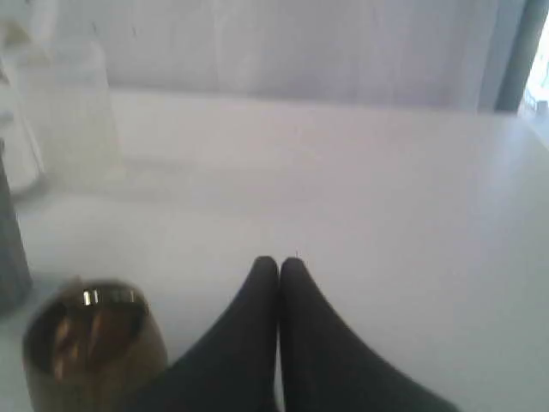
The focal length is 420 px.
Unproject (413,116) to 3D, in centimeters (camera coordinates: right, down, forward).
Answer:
(23.1, -11.7, 69.8)

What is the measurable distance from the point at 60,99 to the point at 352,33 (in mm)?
463

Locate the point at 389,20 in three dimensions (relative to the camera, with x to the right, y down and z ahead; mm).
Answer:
(184, -266, 677)

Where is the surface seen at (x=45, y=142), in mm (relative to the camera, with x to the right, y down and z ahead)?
(-249, -49, 466)

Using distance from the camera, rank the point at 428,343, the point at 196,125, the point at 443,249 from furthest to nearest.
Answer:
1. the point at 196,125
2. the point at 443,249
3. the point at 428,343

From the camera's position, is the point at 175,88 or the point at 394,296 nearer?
the point at 394,296

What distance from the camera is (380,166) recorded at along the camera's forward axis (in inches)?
21.57

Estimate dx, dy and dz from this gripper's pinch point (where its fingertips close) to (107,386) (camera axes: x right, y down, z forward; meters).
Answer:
(-0.088, 0.070, 0.102)

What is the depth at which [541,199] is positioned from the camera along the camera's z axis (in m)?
0.485

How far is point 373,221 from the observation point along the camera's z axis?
44.7 centimetres

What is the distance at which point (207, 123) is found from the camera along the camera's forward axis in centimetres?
66.5

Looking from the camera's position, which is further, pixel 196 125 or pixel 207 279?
pixel 196 125

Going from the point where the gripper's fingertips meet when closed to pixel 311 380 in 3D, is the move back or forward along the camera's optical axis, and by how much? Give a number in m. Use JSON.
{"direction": "back", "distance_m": 0.057}

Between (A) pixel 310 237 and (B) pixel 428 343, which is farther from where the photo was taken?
(A) pixel 310 237

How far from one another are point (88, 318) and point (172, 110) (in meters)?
0.510

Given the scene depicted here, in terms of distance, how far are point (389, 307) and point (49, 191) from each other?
1.297 ft

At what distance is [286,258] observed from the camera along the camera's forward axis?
15.52 inches

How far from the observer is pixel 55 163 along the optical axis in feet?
1.575

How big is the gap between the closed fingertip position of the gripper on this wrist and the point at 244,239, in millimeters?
302

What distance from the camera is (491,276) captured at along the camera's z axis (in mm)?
378

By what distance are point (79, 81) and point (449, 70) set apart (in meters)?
0.570

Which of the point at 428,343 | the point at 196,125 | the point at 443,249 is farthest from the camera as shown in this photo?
the point at 196,125

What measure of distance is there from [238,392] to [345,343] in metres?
0.024

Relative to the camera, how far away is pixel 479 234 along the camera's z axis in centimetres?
43.0

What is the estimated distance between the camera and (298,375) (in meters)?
0.066

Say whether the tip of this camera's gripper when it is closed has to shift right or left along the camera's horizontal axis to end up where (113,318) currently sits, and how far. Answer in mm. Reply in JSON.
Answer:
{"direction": "left", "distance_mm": 95}

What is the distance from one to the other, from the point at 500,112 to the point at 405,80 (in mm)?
170
